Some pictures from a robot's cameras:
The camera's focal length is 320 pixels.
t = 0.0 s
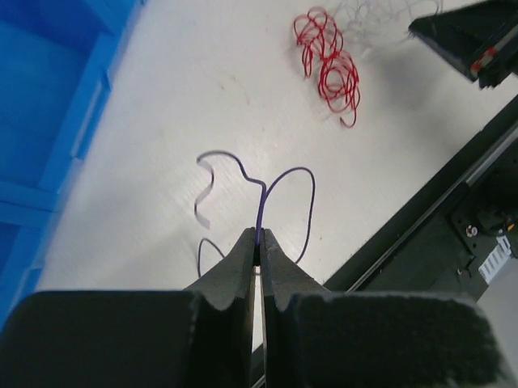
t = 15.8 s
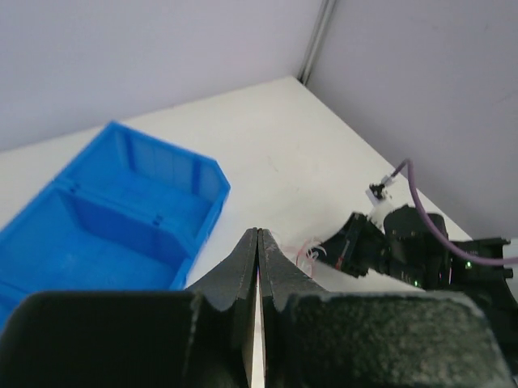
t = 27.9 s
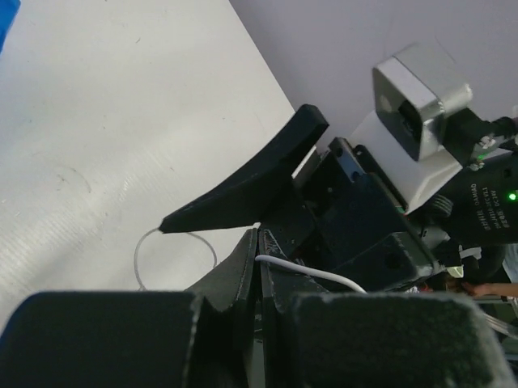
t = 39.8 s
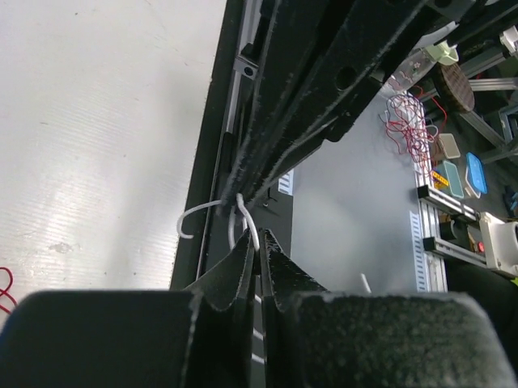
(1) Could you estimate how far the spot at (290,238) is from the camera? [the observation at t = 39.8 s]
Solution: 47.3 centimeters
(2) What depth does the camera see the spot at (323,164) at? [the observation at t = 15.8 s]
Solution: 76.4 centimeters
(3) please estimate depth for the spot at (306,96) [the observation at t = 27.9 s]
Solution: 75.8 centimeters
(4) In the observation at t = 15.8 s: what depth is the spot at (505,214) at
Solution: 69.9 centimeters
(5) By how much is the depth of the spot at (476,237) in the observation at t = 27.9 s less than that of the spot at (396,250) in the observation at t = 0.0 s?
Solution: 18.3 centimeters
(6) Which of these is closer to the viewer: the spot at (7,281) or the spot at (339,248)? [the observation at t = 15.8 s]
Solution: The spot at (7,281)
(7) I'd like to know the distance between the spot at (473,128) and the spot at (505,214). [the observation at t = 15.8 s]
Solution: 20.7 centimeters
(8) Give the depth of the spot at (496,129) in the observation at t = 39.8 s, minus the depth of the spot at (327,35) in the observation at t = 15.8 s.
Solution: 276.6 centimeters
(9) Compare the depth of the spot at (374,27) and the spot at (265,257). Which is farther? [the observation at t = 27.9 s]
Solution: The spot at (374,27)
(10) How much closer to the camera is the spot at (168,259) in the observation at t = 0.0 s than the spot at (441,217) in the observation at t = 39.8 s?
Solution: 48.9 centimeters
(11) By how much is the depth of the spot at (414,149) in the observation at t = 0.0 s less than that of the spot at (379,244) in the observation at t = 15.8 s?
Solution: 7.4 centimeters
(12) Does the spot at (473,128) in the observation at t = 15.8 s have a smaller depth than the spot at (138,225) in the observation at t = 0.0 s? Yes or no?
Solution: No
